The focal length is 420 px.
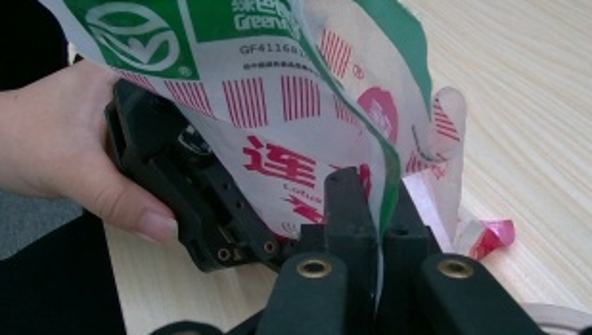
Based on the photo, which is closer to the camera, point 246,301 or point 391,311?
point 391,311

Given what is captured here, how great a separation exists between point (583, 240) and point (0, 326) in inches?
14.75

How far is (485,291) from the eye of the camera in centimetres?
6.4

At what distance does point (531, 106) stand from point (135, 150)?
0.868 ft

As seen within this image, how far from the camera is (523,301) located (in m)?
0.201

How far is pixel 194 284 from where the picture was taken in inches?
9.00

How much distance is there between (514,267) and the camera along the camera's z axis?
0.213 m

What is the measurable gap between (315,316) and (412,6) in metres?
0.385

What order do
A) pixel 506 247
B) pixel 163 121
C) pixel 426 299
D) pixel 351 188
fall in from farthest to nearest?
pixel 506 247, pixel 163 121, pixel 351 188, pixel 426 299

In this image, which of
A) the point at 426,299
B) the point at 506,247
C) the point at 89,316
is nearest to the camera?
the point at 426,299

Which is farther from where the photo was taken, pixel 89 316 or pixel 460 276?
pixel 89 316

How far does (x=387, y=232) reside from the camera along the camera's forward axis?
0.082 m

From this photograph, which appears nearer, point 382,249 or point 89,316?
point 382,249

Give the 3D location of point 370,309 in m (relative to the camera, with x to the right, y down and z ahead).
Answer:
(0.015, 0.028, 0.080)

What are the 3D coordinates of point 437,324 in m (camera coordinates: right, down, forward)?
(0.022, 0.025, 0.063)

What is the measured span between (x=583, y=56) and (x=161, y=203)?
33.6cm

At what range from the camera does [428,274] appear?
2.75 inches

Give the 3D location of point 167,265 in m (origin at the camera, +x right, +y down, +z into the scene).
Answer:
(-0.072, 0.055, 0.238)

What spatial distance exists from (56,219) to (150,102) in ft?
3.481

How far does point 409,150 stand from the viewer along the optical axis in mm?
124

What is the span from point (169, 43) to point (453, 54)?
28.2 cm

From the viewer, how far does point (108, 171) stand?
183 mm

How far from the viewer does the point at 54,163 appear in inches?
7.31
